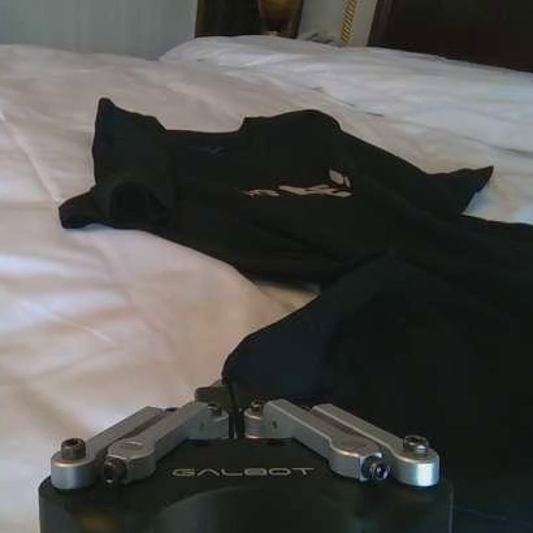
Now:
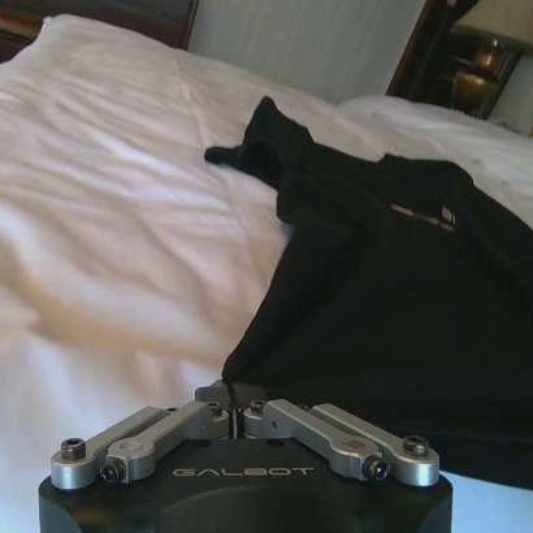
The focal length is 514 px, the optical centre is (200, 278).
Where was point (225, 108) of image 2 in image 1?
[52, 118]
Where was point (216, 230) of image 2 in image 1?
[124, 352]
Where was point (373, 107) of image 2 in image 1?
[197, 52]
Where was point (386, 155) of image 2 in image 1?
[246, 119]
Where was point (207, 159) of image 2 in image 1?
[66, 225]
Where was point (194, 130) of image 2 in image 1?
[29, 173]
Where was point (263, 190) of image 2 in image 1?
[153, 247]
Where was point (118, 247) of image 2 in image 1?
[2, 470]
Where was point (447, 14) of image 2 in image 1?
out of view
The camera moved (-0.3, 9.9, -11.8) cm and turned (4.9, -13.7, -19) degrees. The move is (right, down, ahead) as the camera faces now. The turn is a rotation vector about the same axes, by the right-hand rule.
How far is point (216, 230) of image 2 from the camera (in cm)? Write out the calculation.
Match in image 1: (124, 352)
Lens distortion: small
Without the rotation = (124, 352) rotated by (-4.9, 13.7, 19) degrees = (218, 387)
Shift in y = 387 - 230 = 157 px
Pixels from centre = 387 - 278 = 109 px
Depth = (focal length * move down - pixels from centre * move ahead) / shift = (514 * 9.9 - 109 * (-11.8)) / 157 = (5088.6 - (-1286.2)) / 157 = 6374.8 / 157 = 40.6 cm
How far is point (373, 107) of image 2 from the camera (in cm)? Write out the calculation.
Match in image 1: (197, 52)
Lens distortion: small
Without the rotation = (197, 52) rotated by (-4.9, 13.7, 19) degrees = (387, 125)
Shift in y = 125 - 107 = 18 px
Pixels from centre = 125 - 278 = -153 px
Depth = (focal length * move down - pixels from centre * move ahead) / shift = (514 * 9.9 - (-153) * (-11.8)) / 18 = (5088.6 - 1805.4) / 18 = 3283.2 / 18 = 182.4 cm
